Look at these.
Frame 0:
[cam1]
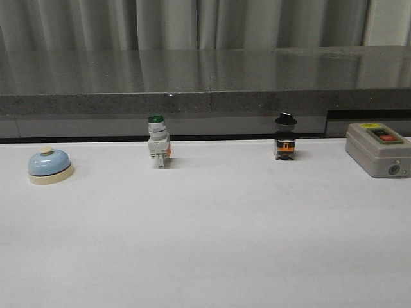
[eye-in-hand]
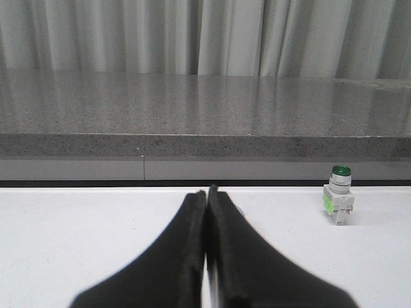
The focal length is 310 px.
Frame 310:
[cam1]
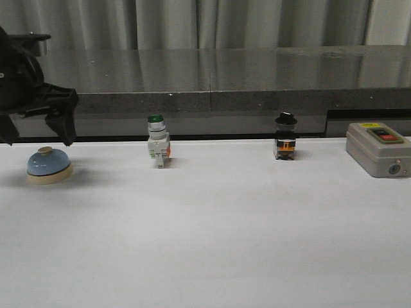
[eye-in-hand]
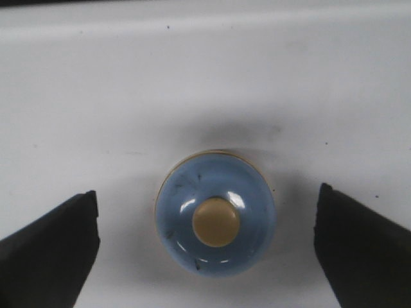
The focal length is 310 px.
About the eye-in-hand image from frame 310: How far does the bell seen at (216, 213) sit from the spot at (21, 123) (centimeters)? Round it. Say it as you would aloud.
Thirteen centimetres

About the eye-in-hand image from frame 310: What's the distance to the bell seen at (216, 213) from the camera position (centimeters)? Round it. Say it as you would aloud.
Fourteen centimetres

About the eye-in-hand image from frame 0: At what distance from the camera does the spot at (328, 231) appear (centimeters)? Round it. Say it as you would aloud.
Forty-four centimetres

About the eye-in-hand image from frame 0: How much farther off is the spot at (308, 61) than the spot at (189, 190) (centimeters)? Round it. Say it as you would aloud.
Sixty-two centimetres

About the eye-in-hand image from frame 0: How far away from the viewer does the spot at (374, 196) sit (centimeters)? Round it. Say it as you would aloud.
Fifty-three centimetres

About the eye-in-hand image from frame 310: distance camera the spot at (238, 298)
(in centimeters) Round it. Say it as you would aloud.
Eighteen centimetres

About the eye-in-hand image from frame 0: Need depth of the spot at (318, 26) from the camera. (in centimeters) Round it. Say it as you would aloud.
One hundred eleven centimetres

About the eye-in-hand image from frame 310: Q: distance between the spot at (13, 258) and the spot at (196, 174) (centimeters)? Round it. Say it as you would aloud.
Nine centimetres

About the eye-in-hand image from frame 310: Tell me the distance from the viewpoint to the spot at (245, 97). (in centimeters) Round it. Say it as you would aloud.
Nineteen centimetres

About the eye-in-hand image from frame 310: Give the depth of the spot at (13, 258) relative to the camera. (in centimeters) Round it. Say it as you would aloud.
Six centimetres

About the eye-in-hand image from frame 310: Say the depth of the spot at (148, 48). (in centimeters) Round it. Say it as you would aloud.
Nineteen centimetres

